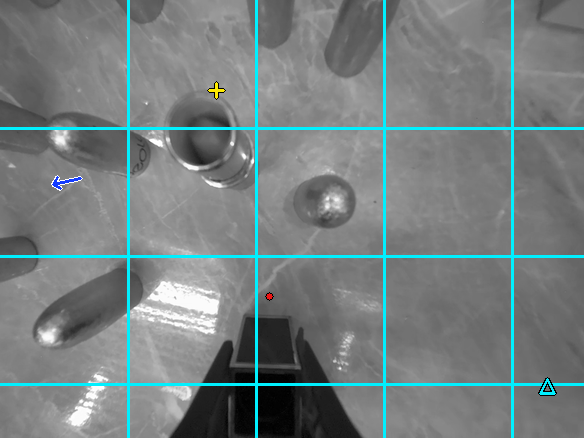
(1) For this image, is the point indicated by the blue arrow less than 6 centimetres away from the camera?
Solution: No.
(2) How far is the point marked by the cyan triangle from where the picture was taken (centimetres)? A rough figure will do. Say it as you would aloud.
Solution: Twelve centimetres.
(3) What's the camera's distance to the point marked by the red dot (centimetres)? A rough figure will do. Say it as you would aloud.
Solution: Eleven centimetres.
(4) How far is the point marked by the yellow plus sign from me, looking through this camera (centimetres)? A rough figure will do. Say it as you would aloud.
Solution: Eleven centimetres.
